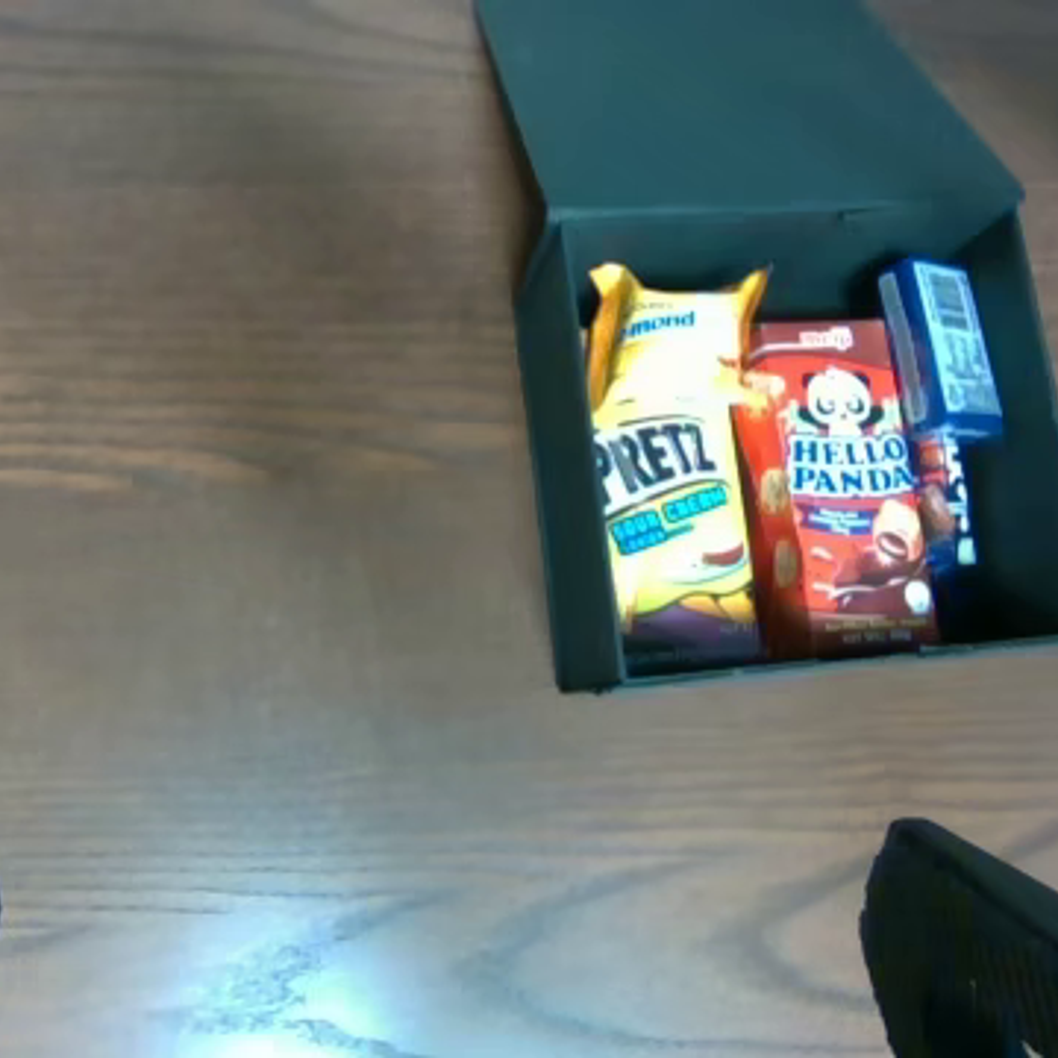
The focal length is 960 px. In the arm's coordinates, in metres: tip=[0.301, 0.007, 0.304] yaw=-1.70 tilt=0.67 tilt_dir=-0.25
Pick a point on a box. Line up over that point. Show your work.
Box: pixel (745, 142)
Going straight down, the gripper lands at: (344, 764)
Offset right in the image ≈ 0.161 m
Offset up in the image ≈ 0.259 m
Image right, in the arm's axes = (cos(yaw), sin(yaw)) = (cos(-1.70), sin(-1.70)) = (-0.129, -0.992)
Image up, in the arm's axes = (-sin(yaw), cos(yaw)) = (0.992, -0.129)
Move = offset right * image right + offset up * image up = 0.161 * (-0.129, -0.992) + 0.259 * (0.992, -0.129) = (0.236, -0.193) m
Target = tip + move = (0.301, 0.007) + (0.236, -0.193) = (0.537, -0.186) m
Distance to move = sqrt(0.236^2 + (-0.193)^2) = 0.305 m
Lined up before moving (within 0.02 m)? 0.305 >= 0.02, so no
